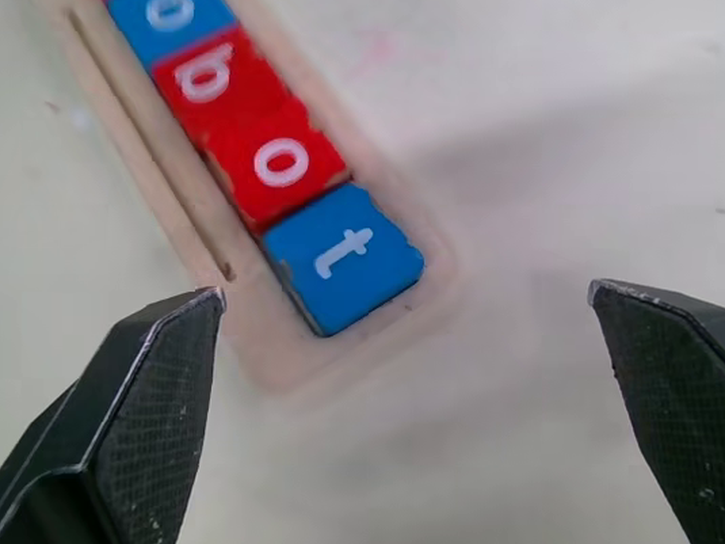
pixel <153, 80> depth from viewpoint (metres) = 0.161
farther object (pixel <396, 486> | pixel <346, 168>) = pixel <346, 168>
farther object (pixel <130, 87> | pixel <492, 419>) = pixel <130, 87>
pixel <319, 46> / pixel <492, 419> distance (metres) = 0.125
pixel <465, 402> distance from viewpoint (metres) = 0.131
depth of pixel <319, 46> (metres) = 0.172
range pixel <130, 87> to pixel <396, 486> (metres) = 0.140
